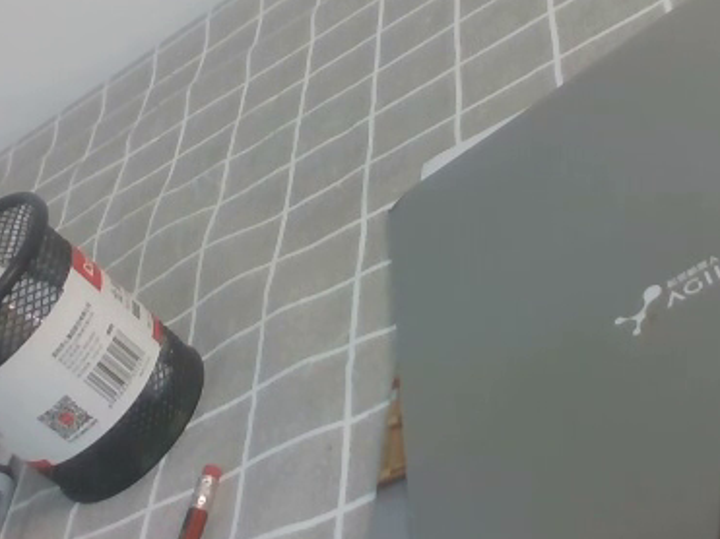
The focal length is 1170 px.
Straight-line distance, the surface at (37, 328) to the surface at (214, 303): 11.6 cm.
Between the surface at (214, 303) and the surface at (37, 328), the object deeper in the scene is the surface at (214, 303).
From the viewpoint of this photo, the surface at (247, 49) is 68.8 cm away.
